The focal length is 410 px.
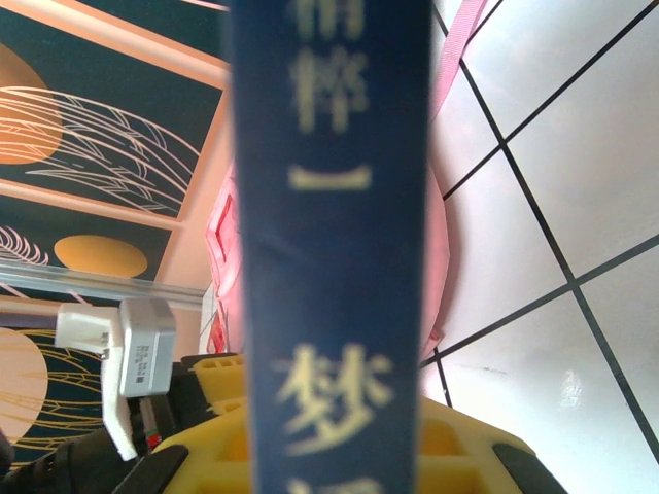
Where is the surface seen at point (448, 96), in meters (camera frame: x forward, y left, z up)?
(0.306, -0.090, 0.117)

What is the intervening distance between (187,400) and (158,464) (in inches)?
7.92

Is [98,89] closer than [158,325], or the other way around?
[158,325]

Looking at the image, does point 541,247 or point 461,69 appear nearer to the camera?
point 541,247

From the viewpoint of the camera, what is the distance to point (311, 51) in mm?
42

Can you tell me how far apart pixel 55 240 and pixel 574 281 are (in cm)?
90.1

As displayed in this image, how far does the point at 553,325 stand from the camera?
0.200m

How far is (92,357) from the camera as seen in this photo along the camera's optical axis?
33.30 inches

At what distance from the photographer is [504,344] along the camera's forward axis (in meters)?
0.223

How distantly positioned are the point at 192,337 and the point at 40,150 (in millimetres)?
500

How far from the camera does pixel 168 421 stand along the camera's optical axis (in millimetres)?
218

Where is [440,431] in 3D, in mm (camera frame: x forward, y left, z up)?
(75, -21, -34)

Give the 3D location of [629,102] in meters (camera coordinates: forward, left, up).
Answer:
(0.188, -0.140, 0.070)

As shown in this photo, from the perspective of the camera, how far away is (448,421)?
0.076 meters

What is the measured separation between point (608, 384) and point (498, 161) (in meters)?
0.138

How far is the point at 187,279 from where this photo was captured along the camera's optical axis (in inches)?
37.91

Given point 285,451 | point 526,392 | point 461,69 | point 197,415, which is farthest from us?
point 461,69

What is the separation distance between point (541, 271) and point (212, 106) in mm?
524

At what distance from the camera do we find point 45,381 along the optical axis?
0.787 m

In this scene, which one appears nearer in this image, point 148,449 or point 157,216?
point 148,449

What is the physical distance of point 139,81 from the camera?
0.553 metres

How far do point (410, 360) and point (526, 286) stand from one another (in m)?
0.195

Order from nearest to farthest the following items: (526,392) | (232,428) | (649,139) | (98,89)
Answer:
(232,428) → (649,139) → (526,392) → (98,89)
